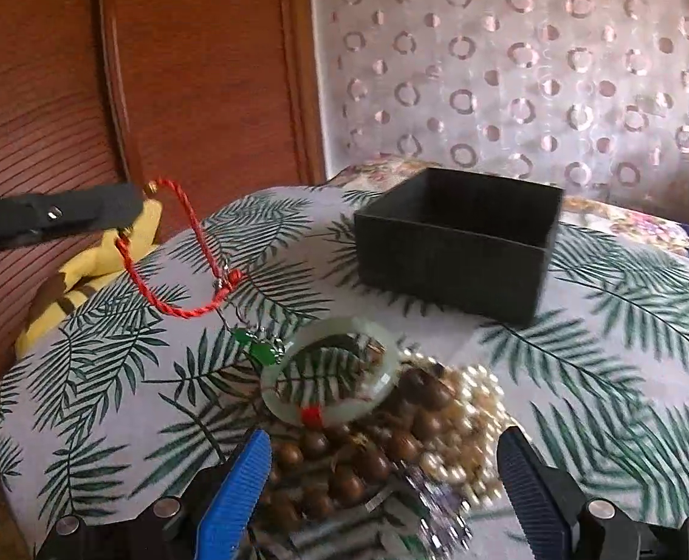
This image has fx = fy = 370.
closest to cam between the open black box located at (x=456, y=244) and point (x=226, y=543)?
point (x=226, y=543)
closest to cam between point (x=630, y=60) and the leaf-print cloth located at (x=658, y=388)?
the leaf-print cloth located at (x=658, y=388)
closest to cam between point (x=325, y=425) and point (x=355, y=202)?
point (x=325, y=425)
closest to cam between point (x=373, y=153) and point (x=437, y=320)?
point (x=437, y=320)
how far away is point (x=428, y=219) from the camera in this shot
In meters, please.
approximately 0.336m
